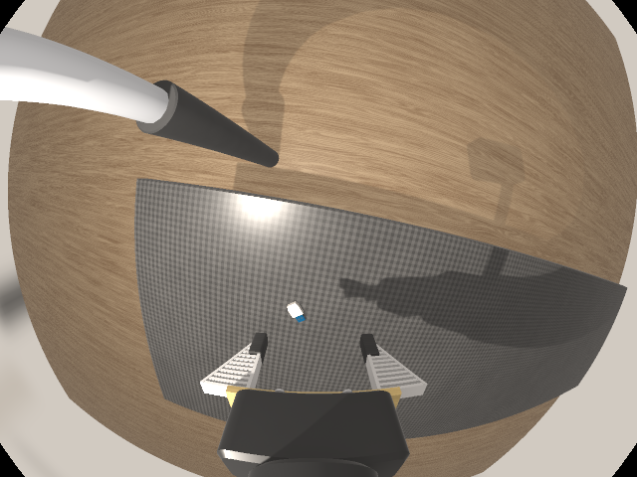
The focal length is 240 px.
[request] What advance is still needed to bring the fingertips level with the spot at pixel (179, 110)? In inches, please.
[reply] approx. 6.7 in
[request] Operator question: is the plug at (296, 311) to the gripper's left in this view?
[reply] yes
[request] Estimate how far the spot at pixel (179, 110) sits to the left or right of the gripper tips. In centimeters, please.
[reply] 20.3 cm left
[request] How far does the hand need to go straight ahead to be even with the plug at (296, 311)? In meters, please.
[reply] approx. 0.164 m
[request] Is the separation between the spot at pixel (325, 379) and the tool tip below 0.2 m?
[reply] no
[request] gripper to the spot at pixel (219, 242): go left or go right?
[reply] left
